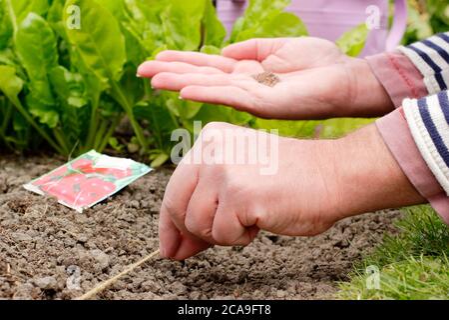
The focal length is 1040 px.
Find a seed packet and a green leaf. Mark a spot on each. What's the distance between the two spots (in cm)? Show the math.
Seed packet: at (88, 179), depth ≈ 98.3 cm
Green leaf: at (38, 65), depth ≈ 106.9 cm
Difference across the image ≈ 13.2 cm
Depth difference = 106.9 - 98.3 = 8.6 cm
Total distance = √(difference across the image² + depth difference²) = √(13.2² + 8.6²) = 15.8 cm
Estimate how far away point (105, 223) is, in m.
0.928
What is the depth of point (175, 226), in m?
0.845
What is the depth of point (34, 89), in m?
1.081
